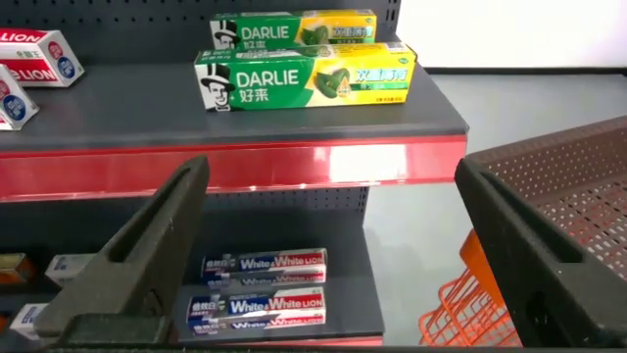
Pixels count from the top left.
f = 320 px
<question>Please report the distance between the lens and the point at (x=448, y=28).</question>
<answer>2.70 metres.</answer>
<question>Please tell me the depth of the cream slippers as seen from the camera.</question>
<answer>Not in frame.</answer>
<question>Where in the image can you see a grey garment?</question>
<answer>Not visible.</answer>
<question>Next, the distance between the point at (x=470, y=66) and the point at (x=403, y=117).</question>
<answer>3.13 metres.</answer>
